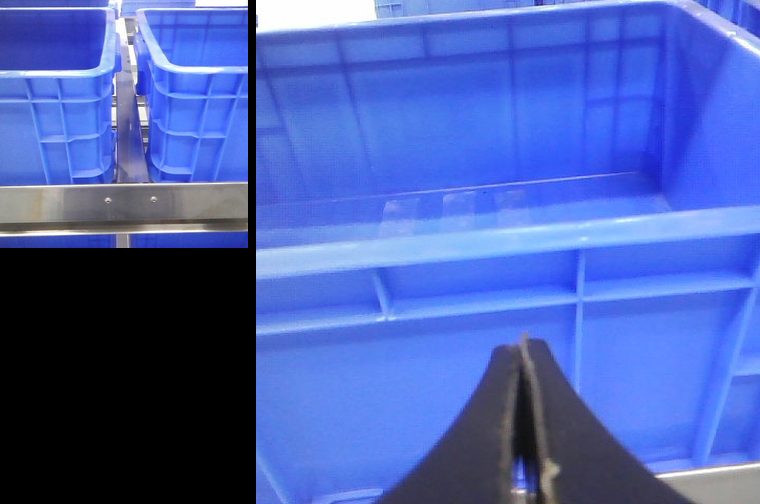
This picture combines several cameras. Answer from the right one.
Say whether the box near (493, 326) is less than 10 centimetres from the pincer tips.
Yep

